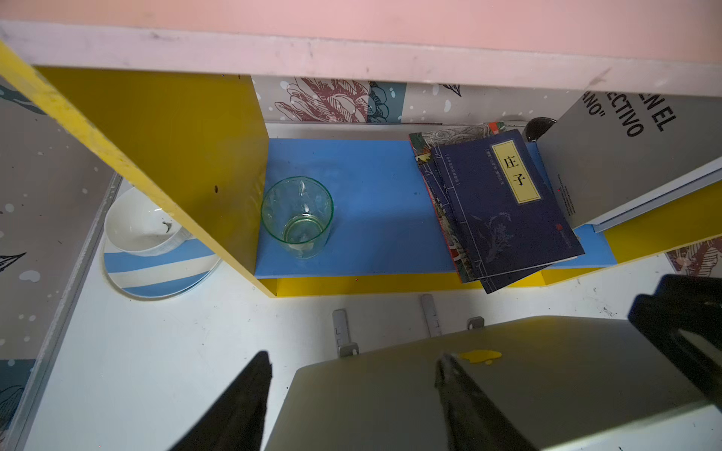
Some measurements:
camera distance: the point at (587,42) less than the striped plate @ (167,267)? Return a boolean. True
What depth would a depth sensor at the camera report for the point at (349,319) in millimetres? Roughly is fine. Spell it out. Four hundred thirty-two millimetres
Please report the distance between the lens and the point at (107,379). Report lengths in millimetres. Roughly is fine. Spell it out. Three hundred seventy-two millimetres
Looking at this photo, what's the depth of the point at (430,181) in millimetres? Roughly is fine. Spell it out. Three hundred sixty-five millimetres
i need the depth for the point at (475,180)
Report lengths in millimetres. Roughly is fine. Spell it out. Three hundred fifty-five millimetres
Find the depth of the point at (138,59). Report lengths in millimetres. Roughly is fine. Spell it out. Seventy-six millimetres
